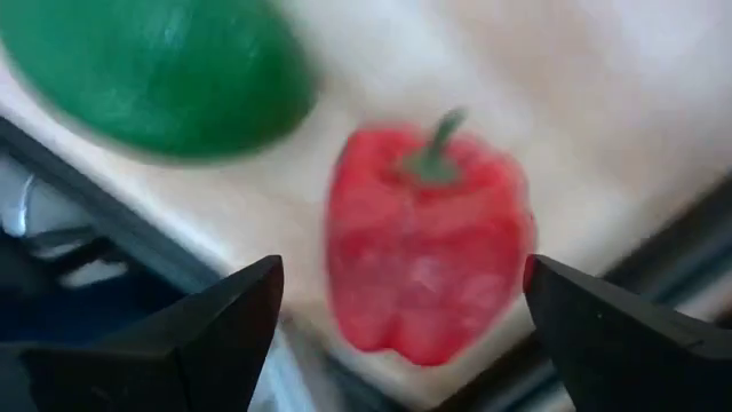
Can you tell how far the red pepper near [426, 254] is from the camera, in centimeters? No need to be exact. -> The distance between the lens and the red pepper near [426, 254] is 11 cm.
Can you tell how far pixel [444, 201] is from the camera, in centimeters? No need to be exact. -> The distance between the lens and pixel [444, 201] is 11 cm.
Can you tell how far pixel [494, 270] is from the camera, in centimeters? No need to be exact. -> The distance between the lens and pixel [494, 270] is 11 cm.
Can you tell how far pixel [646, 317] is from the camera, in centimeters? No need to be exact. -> The distance between the lens and pixel [646, 317] is 7 cm.
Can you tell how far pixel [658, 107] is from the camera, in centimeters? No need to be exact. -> The distance between the lens and pixel [658, 107] is 14 cm.
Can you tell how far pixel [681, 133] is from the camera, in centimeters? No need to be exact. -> The distance between the lens and pixel [681, 133] is 14 cm.
